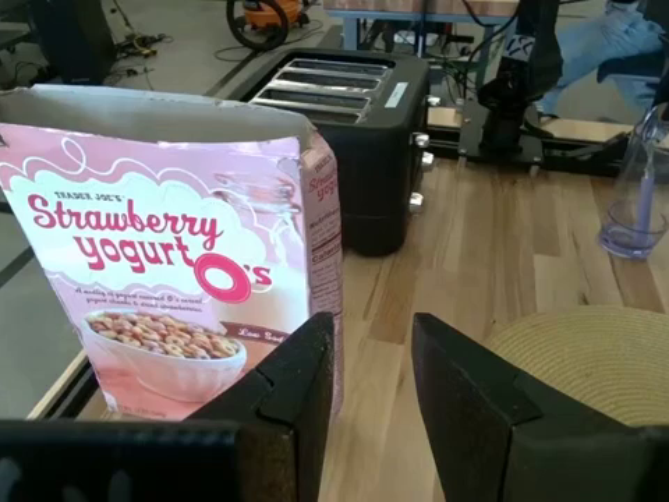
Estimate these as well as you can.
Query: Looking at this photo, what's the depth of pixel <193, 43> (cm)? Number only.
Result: 391.4
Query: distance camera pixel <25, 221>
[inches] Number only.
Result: 11.1
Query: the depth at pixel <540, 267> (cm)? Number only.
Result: 54.1
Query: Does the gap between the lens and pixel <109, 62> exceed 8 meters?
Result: No.
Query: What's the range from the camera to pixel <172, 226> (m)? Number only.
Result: 0.258
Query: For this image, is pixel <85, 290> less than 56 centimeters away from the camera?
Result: Yes.
